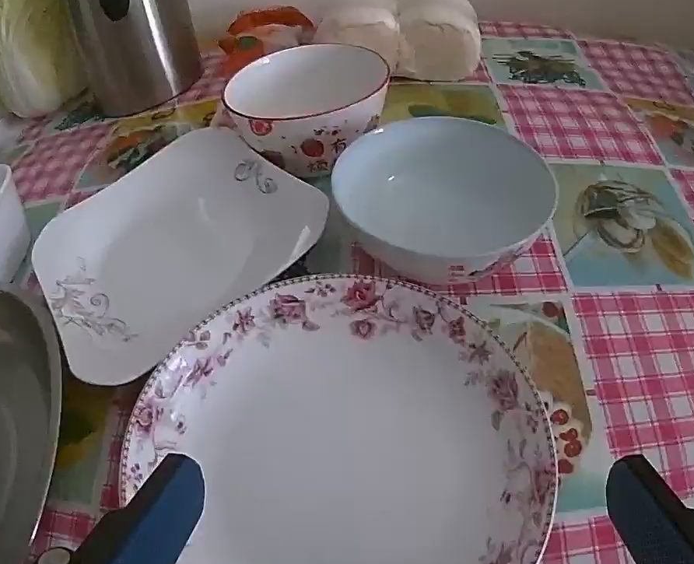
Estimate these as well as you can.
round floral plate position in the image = x=342, y=473
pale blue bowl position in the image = x=441, y=197
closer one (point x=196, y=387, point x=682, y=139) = Point x=196, y=387.
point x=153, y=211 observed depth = 31.5 centimeters.
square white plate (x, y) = x=177, y=244
